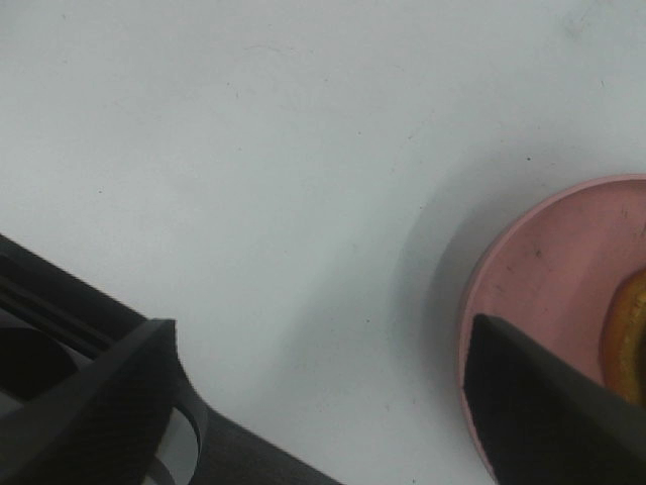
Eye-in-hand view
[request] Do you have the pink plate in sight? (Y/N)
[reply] Y
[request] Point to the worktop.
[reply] (253, 153)
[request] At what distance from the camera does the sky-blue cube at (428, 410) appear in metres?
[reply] no sky-blue cube in view
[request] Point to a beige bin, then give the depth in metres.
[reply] no beige bin visible
